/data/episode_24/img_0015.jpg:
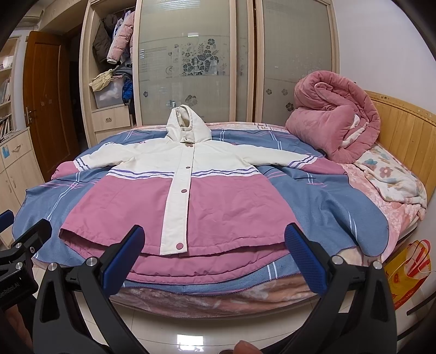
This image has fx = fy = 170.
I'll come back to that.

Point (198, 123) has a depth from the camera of 81.0 centimetres.
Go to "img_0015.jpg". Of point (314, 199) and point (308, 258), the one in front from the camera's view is point (308, 258).
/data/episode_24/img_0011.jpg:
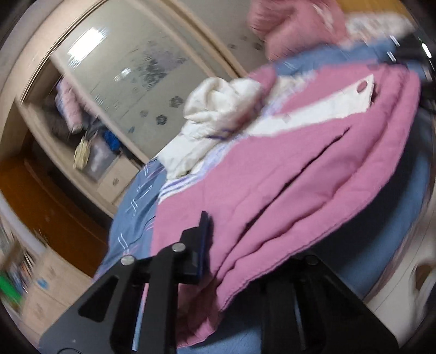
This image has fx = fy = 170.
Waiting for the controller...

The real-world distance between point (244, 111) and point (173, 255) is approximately 38.4 centimetres.
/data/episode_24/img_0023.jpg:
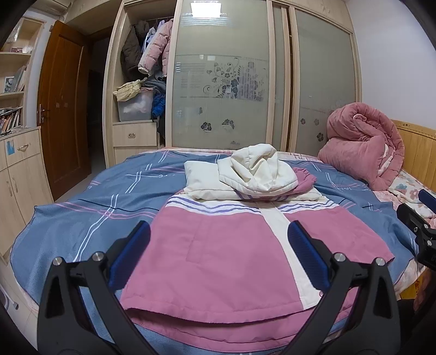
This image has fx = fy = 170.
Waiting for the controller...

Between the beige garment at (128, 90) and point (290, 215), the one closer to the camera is point (290, 215).
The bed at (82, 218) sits 33.1 centimetres from the camera.
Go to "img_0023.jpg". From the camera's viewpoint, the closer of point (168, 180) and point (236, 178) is point (236, 178).
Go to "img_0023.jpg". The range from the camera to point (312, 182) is 52.9 centimetres.
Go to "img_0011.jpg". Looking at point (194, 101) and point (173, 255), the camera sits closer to point (173, 255).
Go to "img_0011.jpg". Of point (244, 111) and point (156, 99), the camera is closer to point (244, 111).
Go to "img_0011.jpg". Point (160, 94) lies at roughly 106.6 centimetres from the camera.
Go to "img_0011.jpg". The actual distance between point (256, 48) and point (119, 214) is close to 154.6 centimetres.
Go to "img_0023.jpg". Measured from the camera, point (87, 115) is 190.3 centimetres away.
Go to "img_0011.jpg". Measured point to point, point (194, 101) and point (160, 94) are 77.5 centimetres apart.
